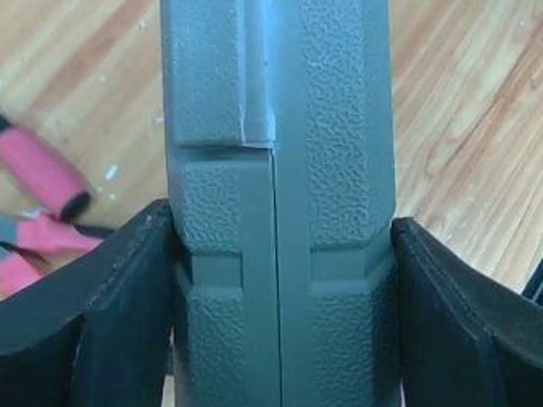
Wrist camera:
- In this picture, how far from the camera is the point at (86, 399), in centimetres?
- It's 8.2cm away.
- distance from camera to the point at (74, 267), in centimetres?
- That's 10.4cm.
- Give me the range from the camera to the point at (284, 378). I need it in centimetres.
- I'd estimate 12.4cm.
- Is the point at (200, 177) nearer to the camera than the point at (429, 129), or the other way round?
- The point at (200, 177) is nearer.
